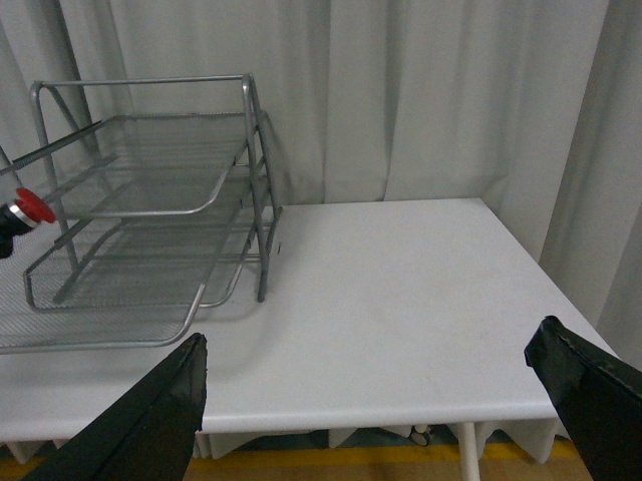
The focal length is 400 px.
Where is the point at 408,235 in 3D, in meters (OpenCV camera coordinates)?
(0.140, -0.015, 0.640)

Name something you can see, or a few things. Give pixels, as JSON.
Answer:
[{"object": "rack", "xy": [141, 200]}]

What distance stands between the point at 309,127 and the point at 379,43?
6.74 inches

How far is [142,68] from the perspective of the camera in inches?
23.83

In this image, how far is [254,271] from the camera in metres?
0.56

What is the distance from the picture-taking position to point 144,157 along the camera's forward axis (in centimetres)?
65.5

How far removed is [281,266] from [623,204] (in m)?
0.59

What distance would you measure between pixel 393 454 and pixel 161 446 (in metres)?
1.10

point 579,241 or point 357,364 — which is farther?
point 579,241

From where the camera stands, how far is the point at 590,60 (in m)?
0.58

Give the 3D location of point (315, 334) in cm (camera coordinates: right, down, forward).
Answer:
(-0.7, 10.2, 46.1)

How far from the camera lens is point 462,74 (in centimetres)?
62.4

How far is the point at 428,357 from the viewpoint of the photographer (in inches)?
16.73

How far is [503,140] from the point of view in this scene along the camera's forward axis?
2.252ft

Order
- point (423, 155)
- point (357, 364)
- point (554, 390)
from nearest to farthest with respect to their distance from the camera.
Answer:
1. point (554, 390)
2. point (357, 364)
3. point (423, 155)

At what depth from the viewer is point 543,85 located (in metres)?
0.61

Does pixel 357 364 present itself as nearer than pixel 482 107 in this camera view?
Yes

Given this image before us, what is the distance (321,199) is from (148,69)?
359 millimetres
